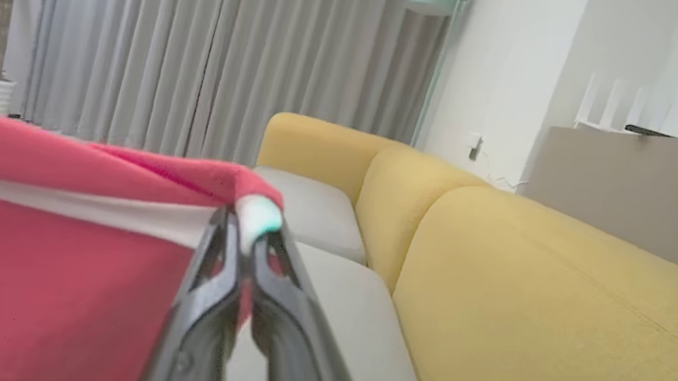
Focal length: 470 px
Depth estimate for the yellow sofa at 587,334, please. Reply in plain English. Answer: I'd estimate 2 feet.
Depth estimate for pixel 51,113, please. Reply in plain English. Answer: I'd estimate 11 feet.
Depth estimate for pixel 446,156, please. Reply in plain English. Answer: I'd estimate 8 feet.
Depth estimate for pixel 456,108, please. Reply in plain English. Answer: I'd estimate 8 feet.
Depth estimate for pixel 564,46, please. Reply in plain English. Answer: I'd estimate 5 feet.
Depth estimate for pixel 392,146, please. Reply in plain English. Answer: I'd estimate 8 feet.
